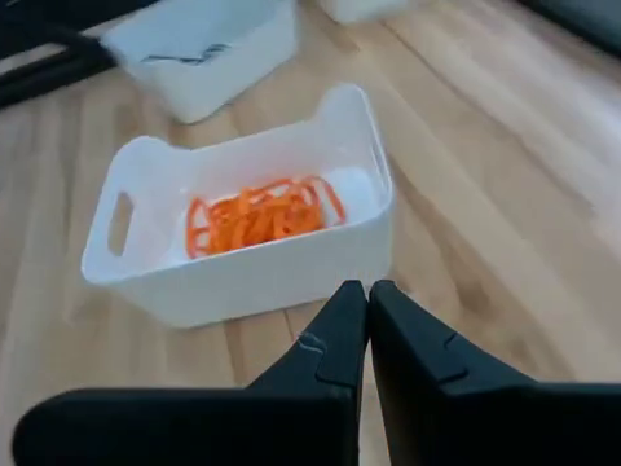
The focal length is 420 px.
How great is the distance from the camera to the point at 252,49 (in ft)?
1.540

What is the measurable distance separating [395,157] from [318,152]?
0.066 m

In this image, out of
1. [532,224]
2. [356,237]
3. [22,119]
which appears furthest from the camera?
[22,119]

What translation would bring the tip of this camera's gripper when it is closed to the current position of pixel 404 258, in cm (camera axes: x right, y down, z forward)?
(5.1, 0.0, 18.9)

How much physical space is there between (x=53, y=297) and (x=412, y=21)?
467 millimetres

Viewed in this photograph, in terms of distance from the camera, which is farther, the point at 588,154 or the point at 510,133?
the point at 510,133

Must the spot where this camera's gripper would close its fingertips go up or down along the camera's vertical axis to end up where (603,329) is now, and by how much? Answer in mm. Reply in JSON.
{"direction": "down", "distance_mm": 37}

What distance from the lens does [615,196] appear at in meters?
0.278

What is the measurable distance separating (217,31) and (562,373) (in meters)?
0.551

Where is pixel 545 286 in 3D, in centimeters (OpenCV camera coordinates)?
(14.8, 3.4, 25.6)

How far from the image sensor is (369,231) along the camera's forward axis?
23.0 cm

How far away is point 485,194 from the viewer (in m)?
0.309

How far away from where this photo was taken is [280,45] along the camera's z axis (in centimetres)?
49.1

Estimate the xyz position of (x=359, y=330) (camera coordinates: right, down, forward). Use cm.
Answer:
(0.9, 1.8, 7.6)

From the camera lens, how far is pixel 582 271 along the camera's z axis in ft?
0.836

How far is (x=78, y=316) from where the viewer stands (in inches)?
13.71

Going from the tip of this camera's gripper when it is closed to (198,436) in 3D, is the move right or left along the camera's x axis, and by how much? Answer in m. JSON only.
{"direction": "left", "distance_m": 0.026}

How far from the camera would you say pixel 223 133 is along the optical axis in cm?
44.9

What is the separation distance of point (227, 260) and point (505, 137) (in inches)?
9.76

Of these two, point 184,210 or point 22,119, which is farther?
point 22,119

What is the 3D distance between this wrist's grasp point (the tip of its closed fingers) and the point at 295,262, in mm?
142

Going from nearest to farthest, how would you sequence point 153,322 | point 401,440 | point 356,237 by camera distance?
point 401,440
point 356,237
point 153,322

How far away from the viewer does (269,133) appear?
0.338 metres

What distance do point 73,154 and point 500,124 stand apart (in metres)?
0.465

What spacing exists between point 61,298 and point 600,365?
398mm

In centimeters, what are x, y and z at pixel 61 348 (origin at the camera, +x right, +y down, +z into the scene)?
(-19.1, 8.9, 33.3)
